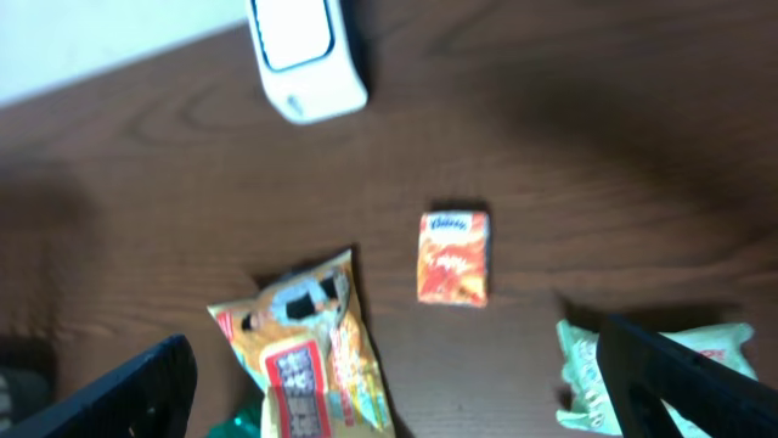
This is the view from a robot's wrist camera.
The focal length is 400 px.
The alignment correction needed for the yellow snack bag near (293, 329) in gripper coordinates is 7.3 centimetres left and 13.7 centimetres down.
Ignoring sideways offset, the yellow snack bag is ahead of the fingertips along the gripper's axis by 17.3 centimetres.
